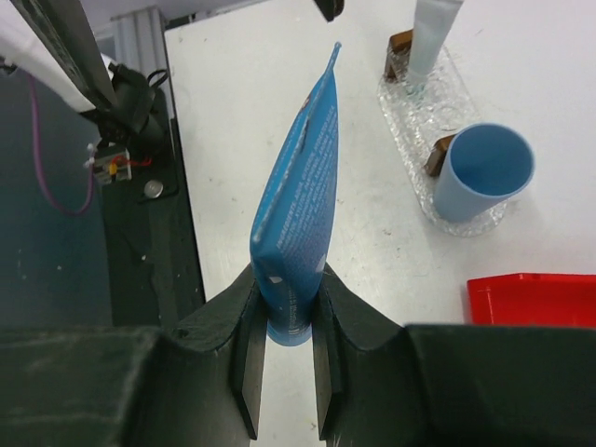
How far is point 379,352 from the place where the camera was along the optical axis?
42 millimetres

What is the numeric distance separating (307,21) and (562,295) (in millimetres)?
565

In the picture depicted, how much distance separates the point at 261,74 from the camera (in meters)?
0.61

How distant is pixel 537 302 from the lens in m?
0.45

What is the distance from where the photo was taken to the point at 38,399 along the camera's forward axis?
0.097 ft

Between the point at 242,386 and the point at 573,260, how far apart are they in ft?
1.76

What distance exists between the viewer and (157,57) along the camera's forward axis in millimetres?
649

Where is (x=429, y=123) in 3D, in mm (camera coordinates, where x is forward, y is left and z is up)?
(543, -199, 147)

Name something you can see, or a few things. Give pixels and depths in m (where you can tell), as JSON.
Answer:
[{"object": "white-grey tube", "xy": [434, 38], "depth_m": 0.439}, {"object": "bright blue toothpaste tube", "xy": [298, 214]}, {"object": "blue cup", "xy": [485, 172], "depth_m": 0.455}, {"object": "transparent bumpy tray", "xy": [414, 121]}]

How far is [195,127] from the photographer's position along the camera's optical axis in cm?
59.8

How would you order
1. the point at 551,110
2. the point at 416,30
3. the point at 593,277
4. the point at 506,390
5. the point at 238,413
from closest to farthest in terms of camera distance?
the point at 506,390 → the point at 238,413 → the point at 593,277 → the point at 416,30 → the point at 551,110

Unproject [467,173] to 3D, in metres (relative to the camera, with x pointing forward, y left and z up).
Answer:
(0.477, -0.225, 0.063)

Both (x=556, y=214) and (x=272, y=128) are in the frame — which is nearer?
(x=556, y=214)

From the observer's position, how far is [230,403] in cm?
6.1

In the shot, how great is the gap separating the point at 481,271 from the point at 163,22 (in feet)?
2.29

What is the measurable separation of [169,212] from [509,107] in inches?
20.95

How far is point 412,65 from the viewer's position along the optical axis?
494 millimetres
